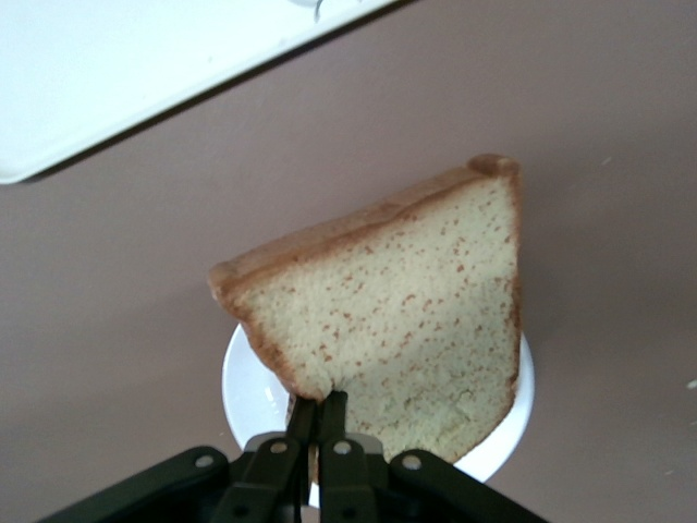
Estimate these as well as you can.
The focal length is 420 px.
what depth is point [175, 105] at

0.288 m

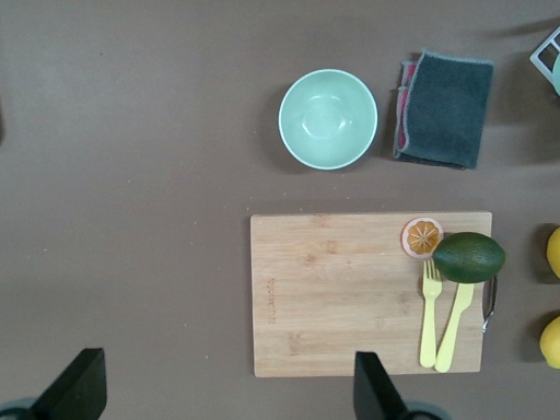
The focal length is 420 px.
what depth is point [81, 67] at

0.544 m

